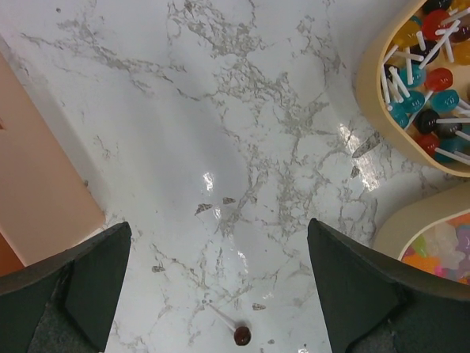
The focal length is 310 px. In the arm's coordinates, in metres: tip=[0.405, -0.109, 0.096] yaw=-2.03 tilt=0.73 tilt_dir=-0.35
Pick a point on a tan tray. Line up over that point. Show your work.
Tan tray: pixel (369, 94)
Spot straight below the gripper: (230, 198)
Gap right in the picture ≈ 0.083 m
Gap up in the picture ≈ 0.068 m
Picture right, in the arm's axes = (cos(yaw), sin(yaw)) = (cos(-2.03), sin(-2.03)) = (-0.443, -0.896)
Picture up, in the arm's axes = (-sin(yaw), cos(yaw)) = (0.896, -0.443)
Move = gap right × picture right + gap up × picture up = 0.083 × (-0.443, -0.896) + 0.068 × (0.896, -0.443) = (0.024, -0.104) m
Goal = tip + move = (0.405, -0.109) + (0.024, -0.104) = (0.429, -0.213) m
Length of the move = √(0.024² + (-0.104)²) = 0.107 m
Lined up before the move (within 0.02 m)? 0.107 ≥ 0.02, so no
